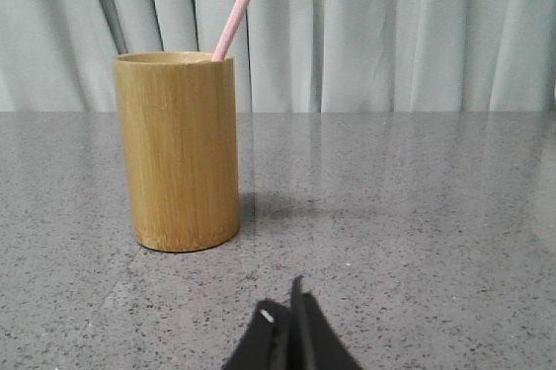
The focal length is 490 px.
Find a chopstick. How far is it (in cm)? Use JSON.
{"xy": [236, 17], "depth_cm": 30.6}
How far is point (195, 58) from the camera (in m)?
0.365
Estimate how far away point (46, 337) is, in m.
0.262
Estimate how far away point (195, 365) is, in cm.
24.0
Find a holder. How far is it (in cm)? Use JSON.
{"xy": [176, 153], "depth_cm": 31.8}
